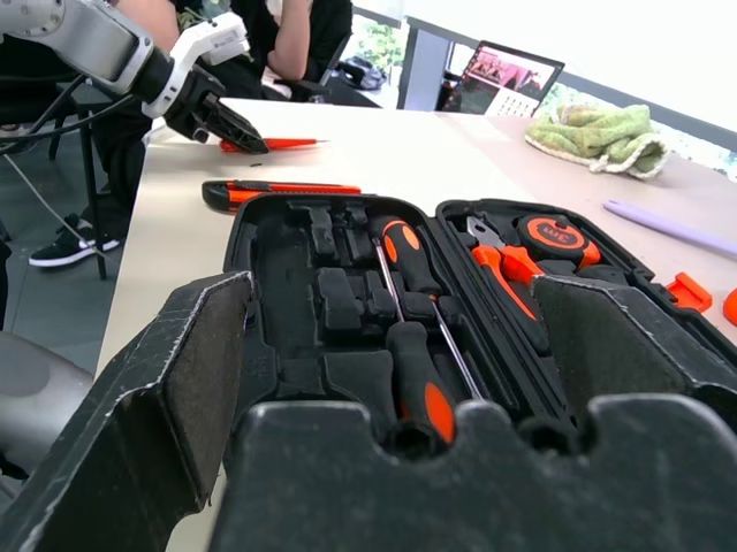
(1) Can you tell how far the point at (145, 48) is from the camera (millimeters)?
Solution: 363 mm
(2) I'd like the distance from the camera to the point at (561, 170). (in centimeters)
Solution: 55.3 cm
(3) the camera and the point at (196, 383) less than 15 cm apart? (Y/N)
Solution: Y
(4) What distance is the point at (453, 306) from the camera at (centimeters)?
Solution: 26.9 cm
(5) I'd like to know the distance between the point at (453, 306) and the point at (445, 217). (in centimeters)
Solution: 10.8 cm
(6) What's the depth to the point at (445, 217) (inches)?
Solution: 14.0 in
